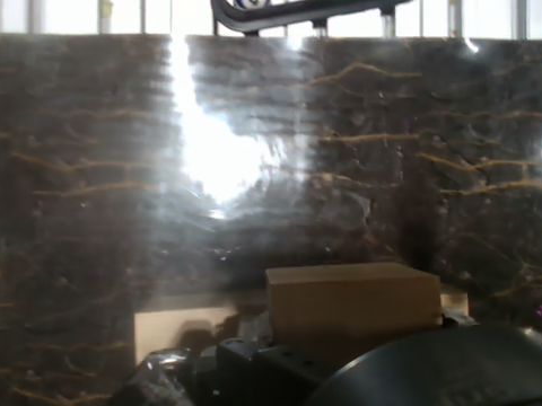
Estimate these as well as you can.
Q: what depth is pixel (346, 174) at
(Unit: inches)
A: The depth is 13.1 inches.
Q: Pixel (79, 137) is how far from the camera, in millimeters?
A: About 320 millimeters from the camera.
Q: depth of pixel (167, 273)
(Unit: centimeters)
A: Approximately 32.3 centimeters.
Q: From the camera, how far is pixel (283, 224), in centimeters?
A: I'd estimate 32.9 centimeters.
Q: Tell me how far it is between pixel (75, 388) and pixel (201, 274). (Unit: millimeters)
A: They're about 105 millimeters apart.
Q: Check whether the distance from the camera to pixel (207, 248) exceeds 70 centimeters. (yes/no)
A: no
